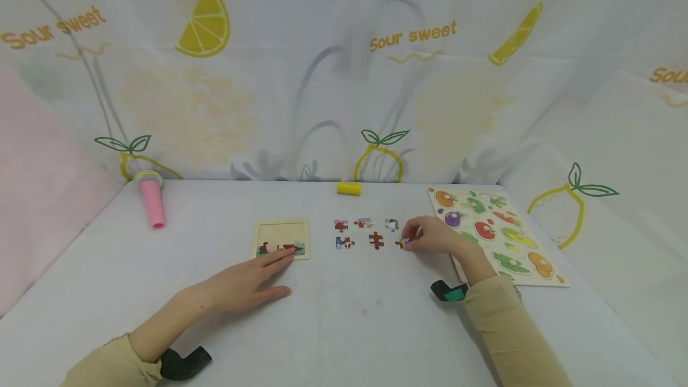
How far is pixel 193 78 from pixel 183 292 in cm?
40.5

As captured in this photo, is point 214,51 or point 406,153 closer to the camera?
point 214,51

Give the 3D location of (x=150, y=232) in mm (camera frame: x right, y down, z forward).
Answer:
(-382, 82, 482)

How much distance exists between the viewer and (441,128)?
593 millimetres

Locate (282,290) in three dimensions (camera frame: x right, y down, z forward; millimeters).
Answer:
(-110, 174, 411)

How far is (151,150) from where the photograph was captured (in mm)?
549

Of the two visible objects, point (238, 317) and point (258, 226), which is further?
point (258, 226)

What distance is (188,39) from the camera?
0.416 m

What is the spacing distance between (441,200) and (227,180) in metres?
0.536

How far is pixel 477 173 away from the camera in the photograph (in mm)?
686

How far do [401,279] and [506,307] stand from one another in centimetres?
16.7

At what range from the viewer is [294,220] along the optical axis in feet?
1.790

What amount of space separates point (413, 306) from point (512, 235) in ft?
1.000

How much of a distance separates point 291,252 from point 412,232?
25.1cm

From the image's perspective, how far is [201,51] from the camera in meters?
0.431

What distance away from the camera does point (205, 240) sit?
482 millimetres

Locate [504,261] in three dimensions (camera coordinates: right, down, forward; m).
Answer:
(0.306, 0.151, 0.505)

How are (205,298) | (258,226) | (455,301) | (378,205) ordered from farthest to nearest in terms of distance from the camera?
(378,205), (258,226), (455,301), (205,298)

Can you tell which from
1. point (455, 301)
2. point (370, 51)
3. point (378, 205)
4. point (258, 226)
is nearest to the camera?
point (455, 301)

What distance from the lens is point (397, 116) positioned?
0.561 metres

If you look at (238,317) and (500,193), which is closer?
(238,317)

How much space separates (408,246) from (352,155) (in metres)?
0.277

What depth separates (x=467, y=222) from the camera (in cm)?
57.8
